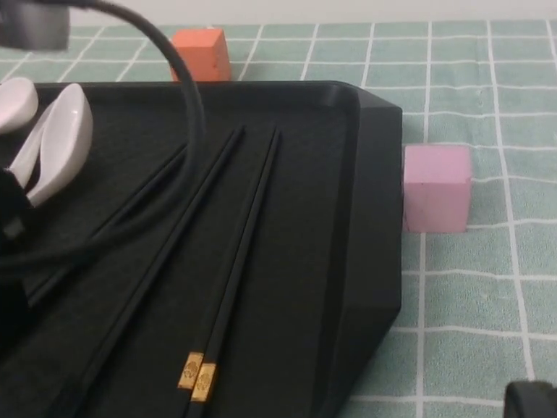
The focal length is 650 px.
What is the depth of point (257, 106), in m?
0.483
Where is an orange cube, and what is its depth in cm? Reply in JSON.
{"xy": [200, 53], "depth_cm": 48.2}
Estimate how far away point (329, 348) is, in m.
0.306
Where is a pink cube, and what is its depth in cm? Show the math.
Pixel: (438, 186)
Edges: (438, 144), (438, 232)
Size in the image = 232 - 144 = 88 px
True size ≈ 5.0 cm
Distance = focal length × true size / size in the image = 650 × 5.0 / 88 = 36.9 cm
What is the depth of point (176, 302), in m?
0.337
